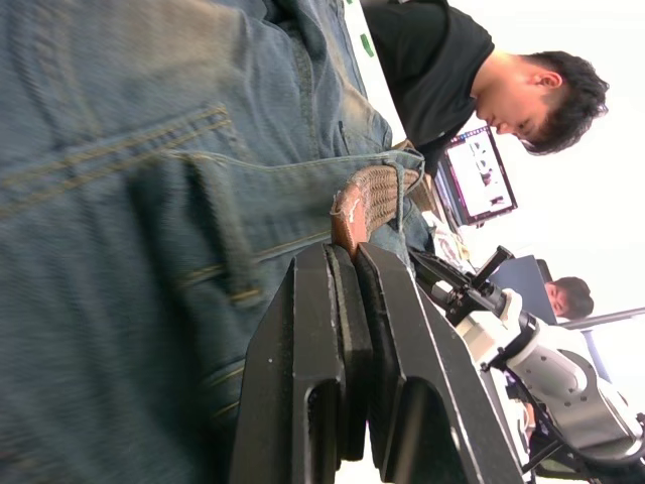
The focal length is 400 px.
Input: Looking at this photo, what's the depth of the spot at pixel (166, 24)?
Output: roughly 6.7 inches
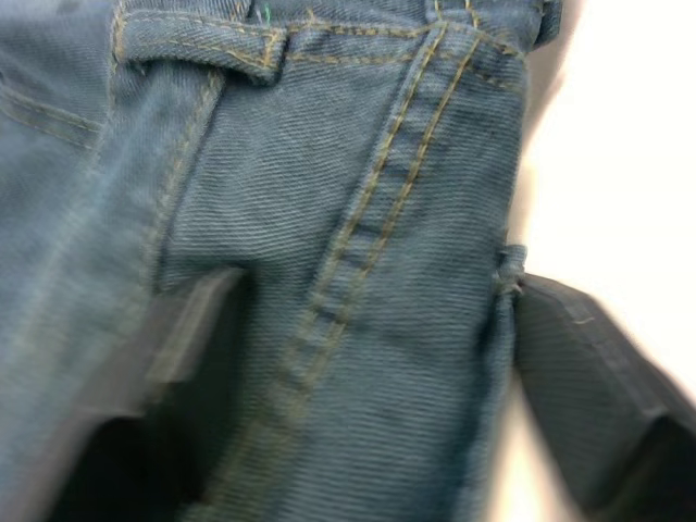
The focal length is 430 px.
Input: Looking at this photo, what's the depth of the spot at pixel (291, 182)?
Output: roughly 3.6 inches
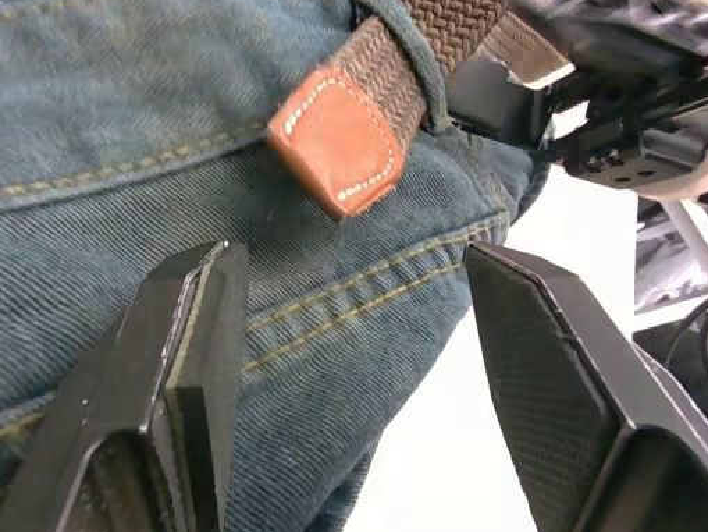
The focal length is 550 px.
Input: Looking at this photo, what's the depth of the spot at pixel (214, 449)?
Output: roughly 2.8 inches
